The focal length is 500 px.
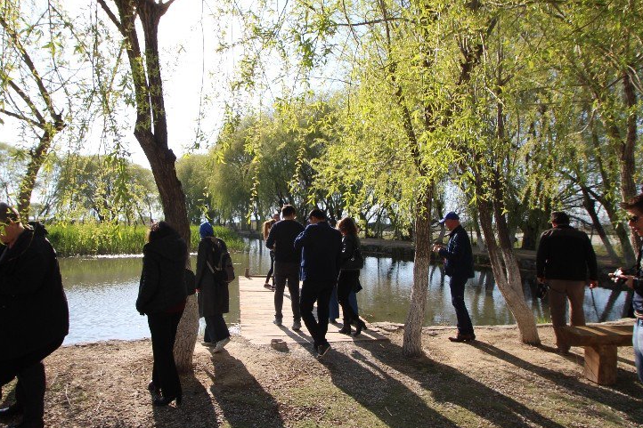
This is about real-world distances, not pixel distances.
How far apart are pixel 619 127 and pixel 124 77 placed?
5.41m

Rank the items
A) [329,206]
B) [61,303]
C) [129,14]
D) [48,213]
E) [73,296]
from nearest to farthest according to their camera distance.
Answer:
1. [48,213]
2. [61,303]
3. [129,14]
4. [73,296]
5. [329,206]

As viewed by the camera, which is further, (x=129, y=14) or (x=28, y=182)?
(x=129, y=14)

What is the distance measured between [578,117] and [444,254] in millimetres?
4132

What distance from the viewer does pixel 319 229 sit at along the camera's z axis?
5936mm

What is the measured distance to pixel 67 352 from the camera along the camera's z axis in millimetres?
5431

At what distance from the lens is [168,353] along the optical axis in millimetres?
4114

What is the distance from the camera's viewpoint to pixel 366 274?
65.7 feet

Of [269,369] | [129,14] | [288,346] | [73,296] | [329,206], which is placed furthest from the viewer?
[329,206]

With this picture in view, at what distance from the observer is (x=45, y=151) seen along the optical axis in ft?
9.58

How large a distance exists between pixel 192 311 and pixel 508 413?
3.03 metres

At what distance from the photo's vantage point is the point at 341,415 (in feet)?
13.7

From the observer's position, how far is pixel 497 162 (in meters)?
5.97

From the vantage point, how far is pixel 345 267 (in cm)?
694

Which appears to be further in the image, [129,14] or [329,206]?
[329,206]

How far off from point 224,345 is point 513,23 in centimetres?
494

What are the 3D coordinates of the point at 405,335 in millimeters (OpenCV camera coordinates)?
(983, 1448, 6043)

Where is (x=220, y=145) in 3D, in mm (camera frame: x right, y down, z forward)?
(-1009, -680, 4867)

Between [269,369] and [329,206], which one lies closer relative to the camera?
[269,369]

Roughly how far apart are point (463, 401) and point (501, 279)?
2646 millimetres

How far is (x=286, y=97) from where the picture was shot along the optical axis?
16.6ft

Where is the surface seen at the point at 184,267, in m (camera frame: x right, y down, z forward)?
(-1.25, 0.49, 4.44)

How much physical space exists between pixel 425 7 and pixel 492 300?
11.7 metres
